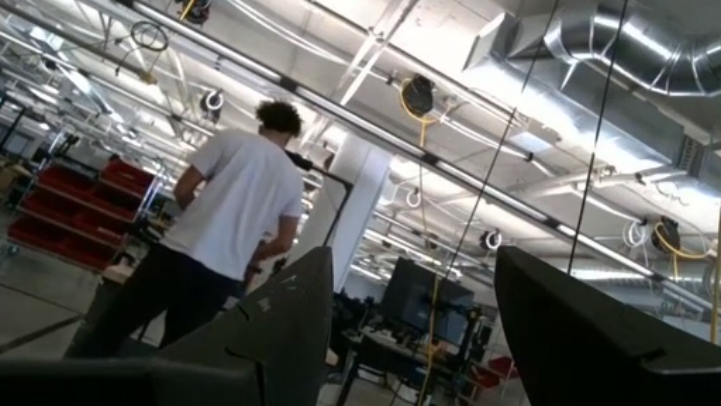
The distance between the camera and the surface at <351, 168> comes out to 13.1 ft.
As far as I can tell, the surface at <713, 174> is 8.9 ft from the camera.
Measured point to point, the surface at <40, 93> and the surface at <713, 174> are 19.5 ft apart.
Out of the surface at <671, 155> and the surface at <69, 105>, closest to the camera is the surface at <671, 155>.
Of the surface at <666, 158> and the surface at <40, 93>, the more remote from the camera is the surface at <40, 93>.
